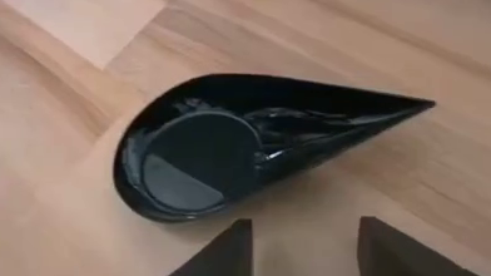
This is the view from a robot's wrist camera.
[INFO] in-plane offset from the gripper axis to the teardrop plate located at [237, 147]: left 20 mm and up 21 mm
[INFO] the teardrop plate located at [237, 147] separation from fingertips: 31 mm
